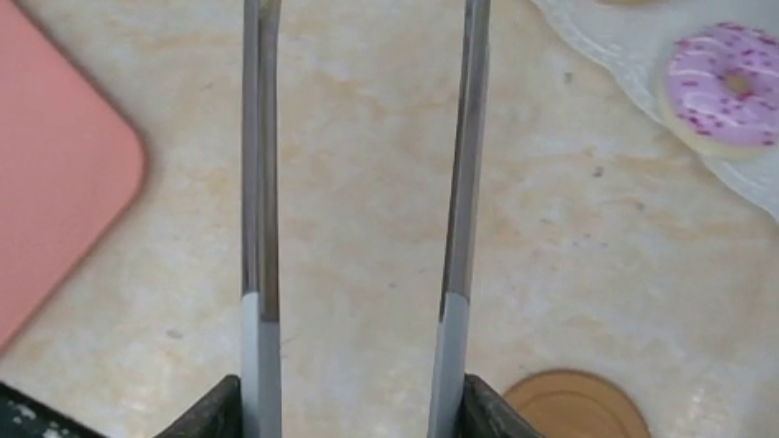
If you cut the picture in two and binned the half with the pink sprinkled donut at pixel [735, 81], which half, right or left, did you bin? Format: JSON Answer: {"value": "right"}
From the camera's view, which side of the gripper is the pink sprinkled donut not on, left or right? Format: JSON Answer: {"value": "left"}
